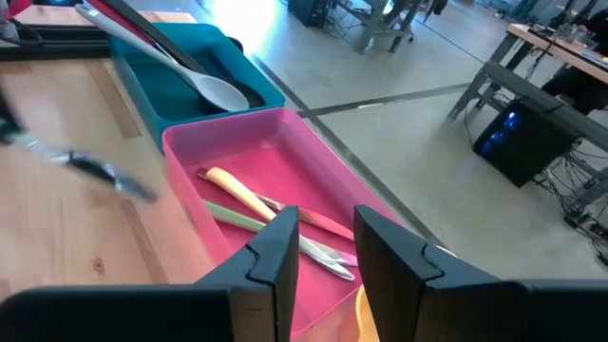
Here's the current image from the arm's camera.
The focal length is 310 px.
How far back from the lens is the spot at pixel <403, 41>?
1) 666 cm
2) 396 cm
2
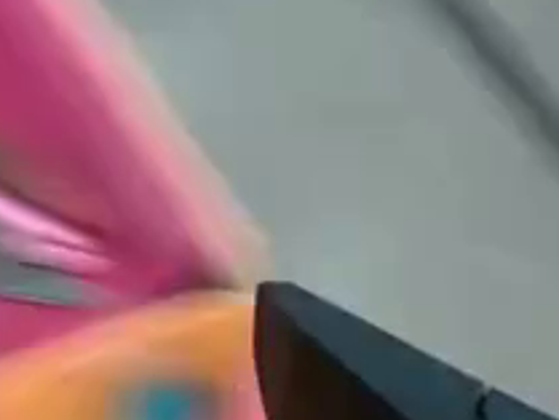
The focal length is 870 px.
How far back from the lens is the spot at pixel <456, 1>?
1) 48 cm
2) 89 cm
1
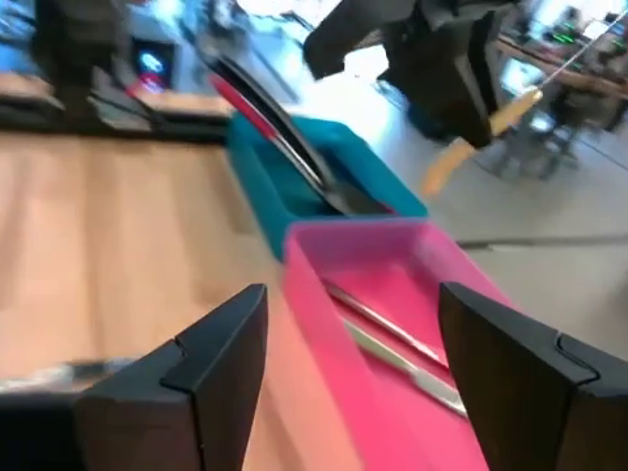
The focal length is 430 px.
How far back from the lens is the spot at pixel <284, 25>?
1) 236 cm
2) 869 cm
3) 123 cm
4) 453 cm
4
